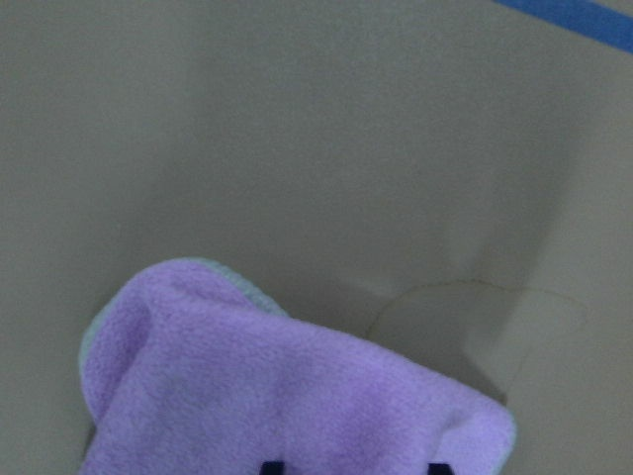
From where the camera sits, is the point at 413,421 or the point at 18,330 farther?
the point at 18,330

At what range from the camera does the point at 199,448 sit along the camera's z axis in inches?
5.94

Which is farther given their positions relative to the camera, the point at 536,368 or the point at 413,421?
the point at 536,368

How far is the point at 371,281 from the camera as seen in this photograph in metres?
0.164

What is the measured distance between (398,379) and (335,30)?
0.366 ft

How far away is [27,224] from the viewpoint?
15.4cm

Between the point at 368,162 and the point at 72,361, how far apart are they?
128mm

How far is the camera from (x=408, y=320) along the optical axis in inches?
6.63

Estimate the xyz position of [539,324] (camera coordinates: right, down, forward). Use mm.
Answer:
(83, 33, 171)

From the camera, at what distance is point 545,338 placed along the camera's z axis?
17.3 cm

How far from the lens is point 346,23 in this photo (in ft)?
0.471

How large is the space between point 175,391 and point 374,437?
0.214 ft

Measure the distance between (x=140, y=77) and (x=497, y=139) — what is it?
0.118 meters

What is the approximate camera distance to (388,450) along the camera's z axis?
140mm

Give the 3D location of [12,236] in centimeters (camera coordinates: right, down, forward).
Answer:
(-10.4, 0.0, 15.5)

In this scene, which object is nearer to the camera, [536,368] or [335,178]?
[335,178]

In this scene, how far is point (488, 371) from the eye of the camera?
0.175 metres

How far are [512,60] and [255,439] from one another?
0.491ft

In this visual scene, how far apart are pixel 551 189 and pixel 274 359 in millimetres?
111

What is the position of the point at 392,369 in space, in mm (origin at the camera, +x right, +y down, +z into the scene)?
(23, 42, 144)

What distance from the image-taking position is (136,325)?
153 mm
